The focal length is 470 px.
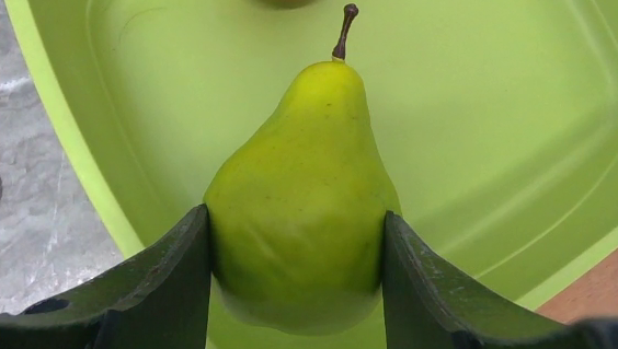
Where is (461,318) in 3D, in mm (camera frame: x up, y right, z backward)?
(-21, 23, -69)

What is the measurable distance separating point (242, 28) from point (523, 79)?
193 millimetres

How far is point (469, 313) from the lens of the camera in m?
0.073

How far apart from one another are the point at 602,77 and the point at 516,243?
160 millimetres

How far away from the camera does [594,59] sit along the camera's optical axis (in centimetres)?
33.1

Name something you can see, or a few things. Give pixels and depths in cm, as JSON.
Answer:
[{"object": "pear", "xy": [298, 196], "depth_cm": 12.9}]

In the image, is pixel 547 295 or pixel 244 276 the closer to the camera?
pixel 244 276

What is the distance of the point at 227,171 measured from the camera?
0.143 metres

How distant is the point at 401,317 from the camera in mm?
95

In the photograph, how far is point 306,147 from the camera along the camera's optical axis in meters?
0.139

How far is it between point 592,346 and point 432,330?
0.037m

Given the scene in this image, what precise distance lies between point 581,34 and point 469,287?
1.060ft

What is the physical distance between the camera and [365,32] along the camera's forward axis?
0.301 metres

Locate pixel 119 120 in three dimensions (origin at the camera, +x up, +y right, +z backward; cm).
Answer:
(2.8, -9.8, -24.7)

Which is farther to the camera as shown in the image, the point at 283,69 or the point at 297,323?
the point at 283,69

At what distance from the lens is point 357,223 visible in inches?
5.13

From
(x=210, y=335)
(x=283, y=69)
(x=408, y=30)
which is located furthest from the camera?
(x=408, y=30)

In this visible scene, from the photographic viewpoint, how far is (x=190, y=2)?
28.0 centimetres
